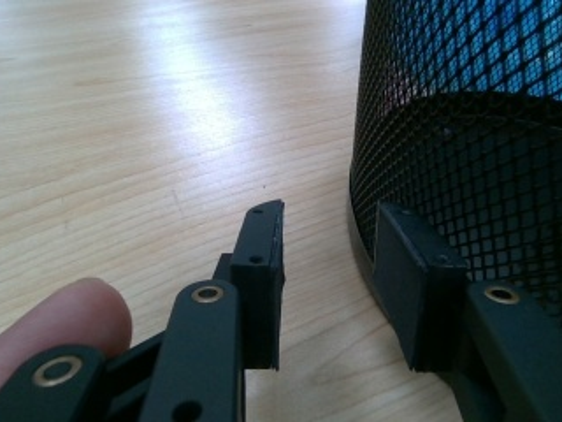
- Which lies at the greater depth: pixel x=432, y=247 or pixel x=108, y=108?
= pixel x=108, y=108
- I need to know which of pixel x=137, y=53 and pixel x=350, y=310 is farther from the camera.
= pixel x=137, y=53
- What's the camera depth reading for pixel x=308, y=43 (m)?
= 0.302
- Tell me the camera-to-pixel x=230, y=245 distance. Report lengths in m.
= 0.156
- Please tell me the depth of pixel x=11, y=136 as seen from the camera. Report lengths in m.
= 0.205
